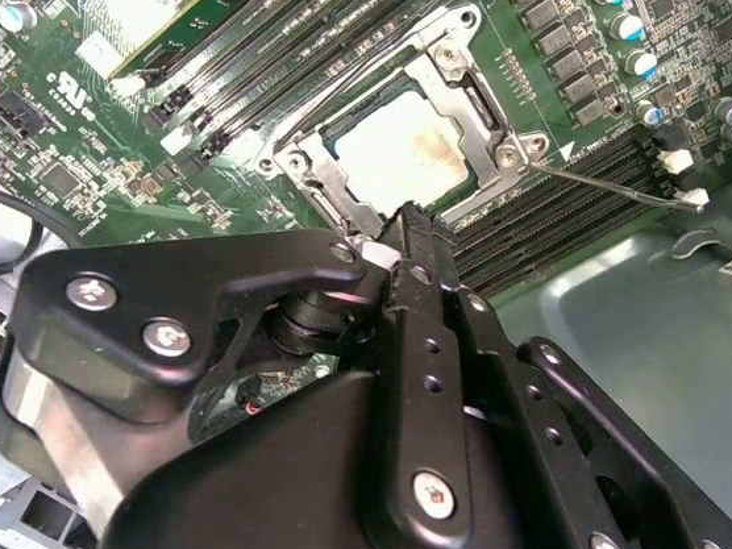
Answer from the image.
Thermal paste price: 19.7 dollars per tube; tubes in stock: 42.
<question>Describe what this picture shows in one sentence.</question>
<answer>A black robotic gripper reaches over a green computer motherboard, with its tip close to a processor held in a metal socket frame.</answer>
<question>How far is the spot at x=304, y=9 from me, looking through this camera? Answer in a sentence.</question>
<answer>The distance between the lens and the spot at x=304, y=9 is 0.178 meters.</answer>
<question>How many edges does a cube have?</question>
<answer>12 edges</answer>
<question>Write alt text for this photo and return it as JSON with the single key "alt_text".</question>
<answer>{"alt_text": "Black robot gripper above a green motherboard with a processor in its socket and rows of memory slots"}</answer>
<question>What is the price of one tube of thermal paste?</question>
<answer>19.7 dollars</answer>
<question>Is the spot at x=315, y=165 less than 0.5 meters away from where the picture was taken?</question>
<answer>yes</answer>
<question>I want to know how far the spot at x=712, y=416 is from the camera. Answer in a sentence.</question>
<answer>The camera's distance to the spot at x=712, y=416 comes out to 0.158 meters.</answer>
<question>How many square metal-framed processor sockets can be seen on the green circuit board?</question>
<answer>There is one processor socket in view.</answer>
